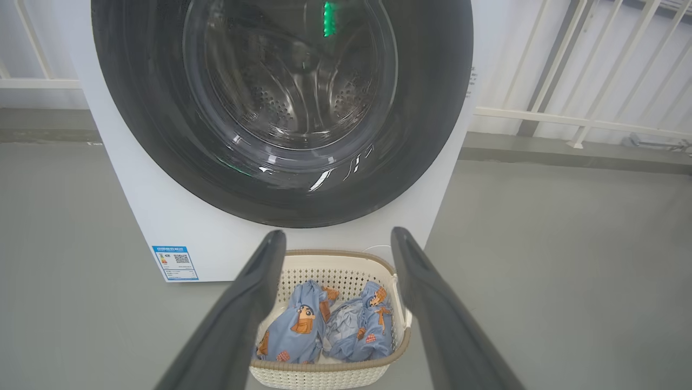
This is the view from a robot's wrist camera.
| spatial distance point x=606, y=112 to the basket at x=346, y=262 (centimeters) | 152.5 |
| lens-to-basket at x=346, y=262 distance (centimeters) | 57.0 |
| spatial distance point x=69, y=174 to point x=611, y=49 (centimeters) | 220.9 |
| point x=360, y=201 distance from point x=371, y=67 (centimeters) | 21.8 |
